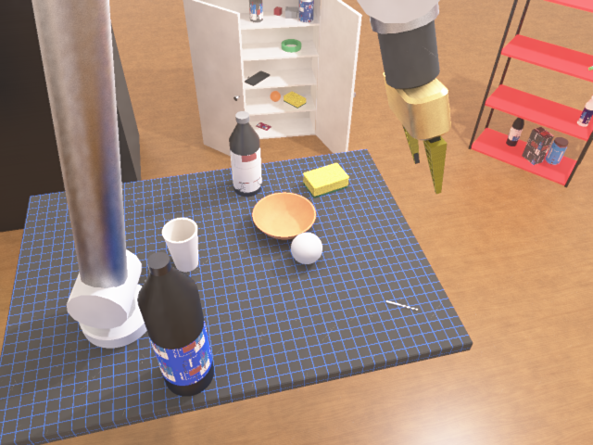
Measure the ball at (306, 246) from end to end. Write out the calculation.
Real span: about 6.3 cm
Endpoints: (306, 233), (306, 263)
Span in the image = 263 - 233 = 30 px
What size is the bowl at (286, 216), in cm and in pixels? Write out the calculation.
Real span: about 14.0 cm
Endpoints: (253, 216), (315, 216)
Span in the image = 315 - 253 = 62 px
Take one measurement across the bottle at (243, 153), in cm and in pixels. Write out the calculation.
Real span: about 6.5 cm
Endpoints: (231, 155), (259, 152)
Span in the image = sqrt((259 - 231)^2 + (155 - 152)^2) = 28 px
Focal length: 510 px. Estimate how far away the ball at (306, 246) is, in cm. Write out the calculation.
Depth = focal length * real span / span in the image = 510 * 6.3 / 30 = 107.1 cm
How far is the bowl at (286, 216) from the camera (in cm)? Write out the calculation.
Depth = focal length * real span / span in the image = 510 * 14.0 / 62 = 115.2 cm
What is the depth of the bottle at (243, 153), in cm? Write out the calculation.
Depth = focal length * real span / span in the image = 510 * 6.5 / 28 = 118.4 cm
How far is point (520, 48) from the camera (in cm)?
255.5
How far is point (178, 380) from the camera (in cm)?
84.6
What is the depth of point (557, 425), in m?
1.82
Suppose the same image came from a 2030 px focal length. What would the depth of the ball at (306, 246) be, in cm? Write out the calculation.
Depth = focal length * real span / span in the image = 2030 * 6.3 / 30 = 426.3 cm
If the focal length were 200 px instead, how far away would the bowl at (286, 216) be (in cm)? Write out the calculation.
Depth = focal length * real span / span in the image = 200 * 14.0 / 62 = 45.2 cm
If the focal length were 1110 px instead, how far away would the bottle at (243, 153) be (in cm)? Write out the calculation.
Depth = focal length * real span / span in the image = 1110 * 6.5 / 28 = 257.7 cm
